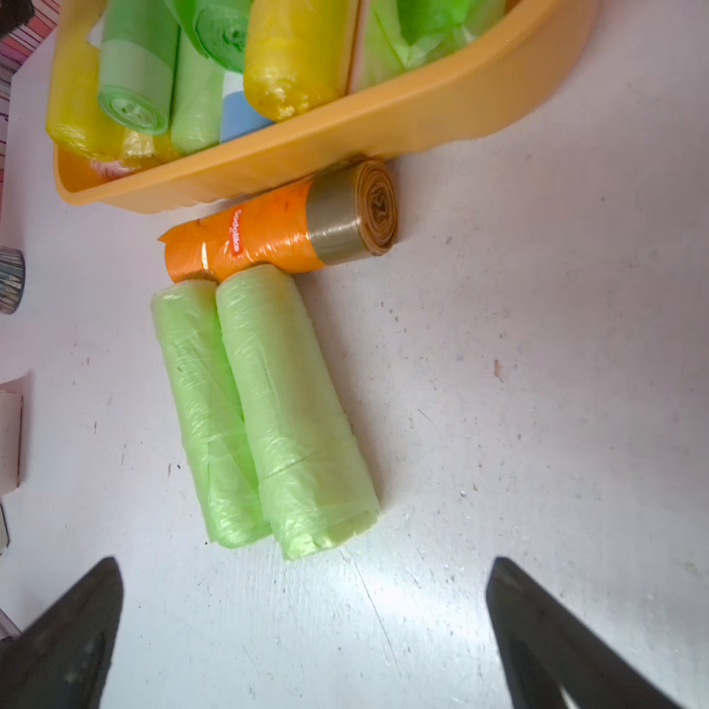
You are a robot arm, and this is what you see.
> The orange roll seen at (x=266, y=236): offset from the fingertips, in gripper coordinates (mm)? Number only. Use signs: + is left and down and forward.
+22, -45, +157
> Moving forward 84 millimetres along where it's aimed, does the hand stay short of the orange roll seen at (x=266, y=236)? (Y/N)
Y
